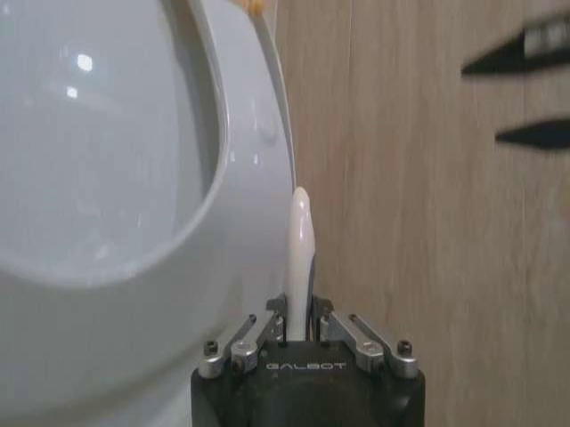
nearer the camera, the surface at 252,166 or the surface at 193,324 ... the surface at 193,324
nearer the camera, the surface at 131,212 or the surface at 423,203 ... the surface at 131,212
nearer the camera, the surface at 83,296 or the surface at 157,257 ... the surface at 83,296
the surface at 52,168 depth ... 0.224 m
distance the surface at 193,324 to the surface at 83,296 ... 0.076 m
